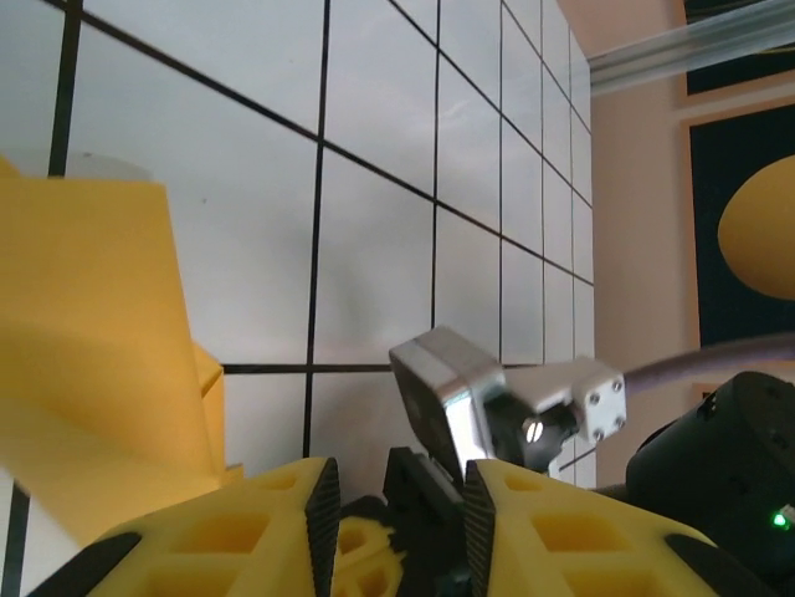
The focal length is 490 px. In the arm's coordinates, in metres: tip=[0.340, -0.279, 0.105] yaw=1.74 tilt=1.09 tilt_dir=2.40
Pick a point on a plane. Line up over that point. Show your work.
Plane: at (101, 337)
Going straight down, the gripper lands at: (139, 436)
Gap right in the image ≈ -0.013 m
Gap up in the image ≈ 0.029 m
Image right, in the arm's axes = (cos(yaw), sin(yaw)) = (cos(1.74), sin(1.74)) = (-0.168, 0.986)
Image up, in the arm's axes = (-sin(yaw), cos(yaw)) = (-0.986, -0.168)
Move = gap right × image right + gap up × image up = -0.013 × (-0.168, 0.986) + 0.029 × (-0.986, -0.168) = (-0.026, -0.018) m
Target = tip + move = (0.340, -0.279) + (-0.026, -0.018) = (0.314, -0.297) m
Distance to move = √((-0.026)² + (-0.018)²) = 0.032 m
Lined up to begin with (within 0.02 m)? 0.032 ≥ 0.02, so no
